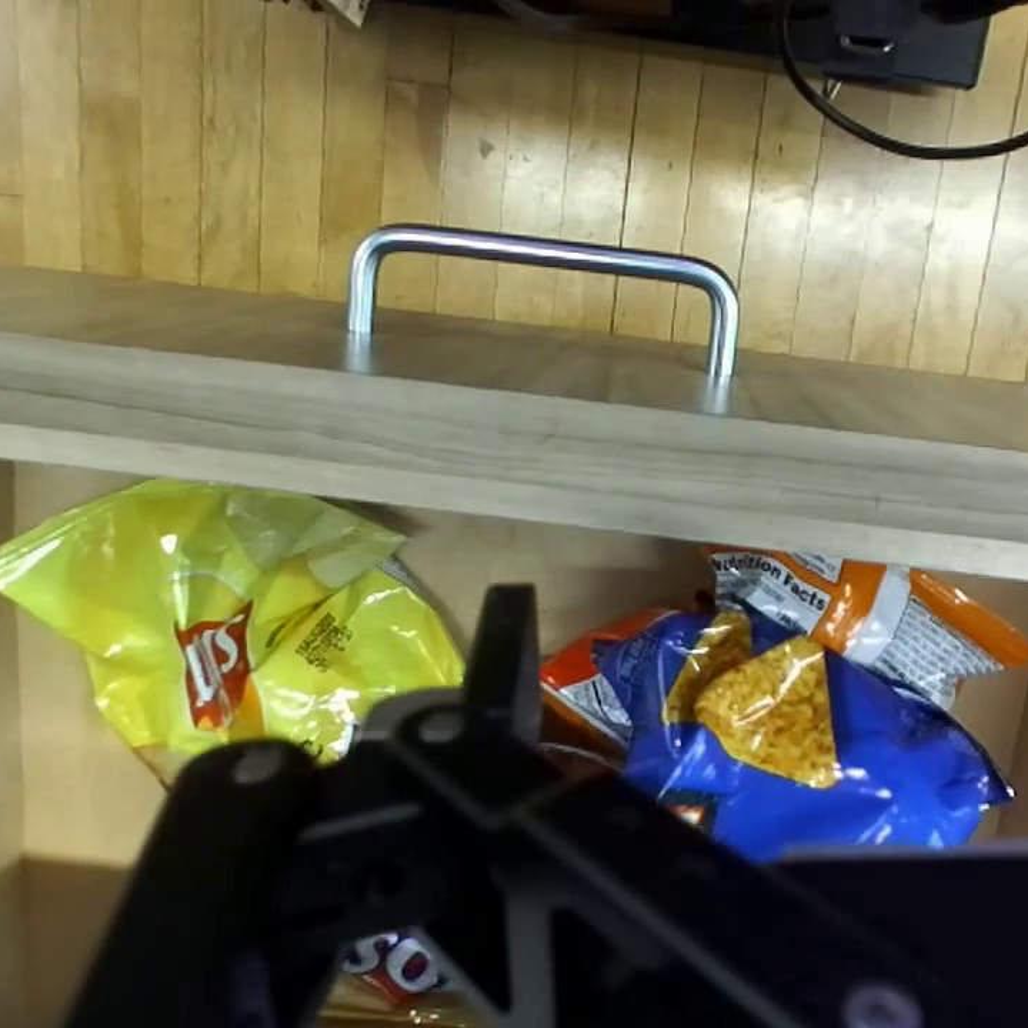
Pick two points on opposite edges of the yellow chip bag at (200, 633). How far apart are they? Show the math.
Actual size: about 10.5 cm
Edges: (91, 691), (394, 531)
Size in pixels = sqrt((394 - 91)^2 + (691 - 531)^2) = 343 px
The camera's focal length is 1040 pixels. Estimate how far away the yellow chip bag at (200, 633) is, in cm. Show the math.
Distance = focal length * actual size / size in pixels = 1040 * 10.5 / 343 = 31.8 cm
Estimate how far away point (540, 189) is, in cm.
97.9
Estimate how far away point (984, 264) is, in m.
0.985
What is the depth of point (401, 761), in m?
0.108
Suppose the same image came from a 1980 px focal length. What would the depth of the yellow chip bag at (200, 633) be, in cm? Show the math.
Distance = focal length * actual size / size in pixels = 1980 * 10.5 / 343 = 60.6 cm
